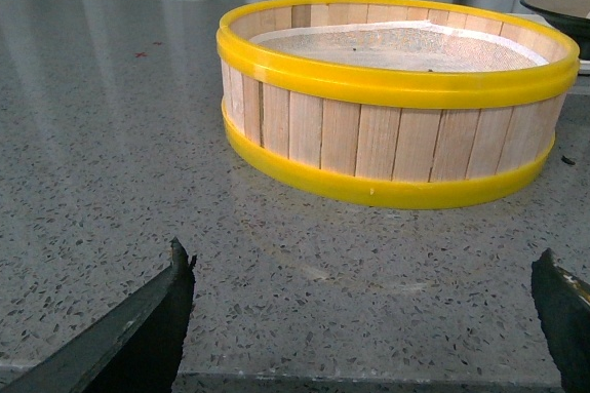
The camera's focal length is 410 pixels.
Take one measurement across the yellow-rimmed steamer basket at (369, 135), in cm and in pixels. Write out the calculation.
True size: about 17.8 cm
Opposite edges: (223, 88), (557, 116)
Size in pixels = sqrt((557 - 223)^2 + (116 - 88)^2) = 335 px
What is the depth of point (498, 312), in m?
0.15
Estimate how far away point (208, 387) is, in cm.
12.5
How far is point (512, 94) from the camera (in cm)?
17.7
